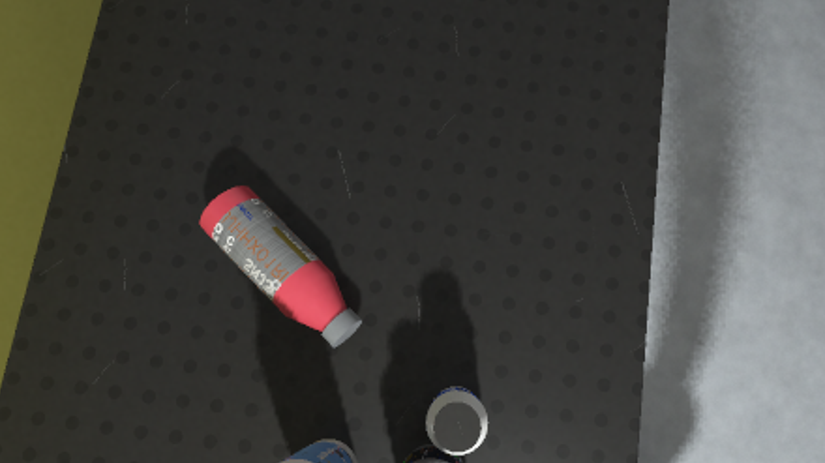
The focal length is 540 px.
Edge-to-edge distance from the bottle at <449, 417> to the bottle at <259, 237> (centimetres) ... 8
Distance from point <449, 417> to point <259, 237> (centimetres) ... 20
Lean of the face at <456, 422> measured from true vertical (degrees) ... 90
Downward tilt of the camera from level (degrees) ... 75
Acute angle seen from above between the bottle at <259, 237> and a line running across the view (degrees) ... 46
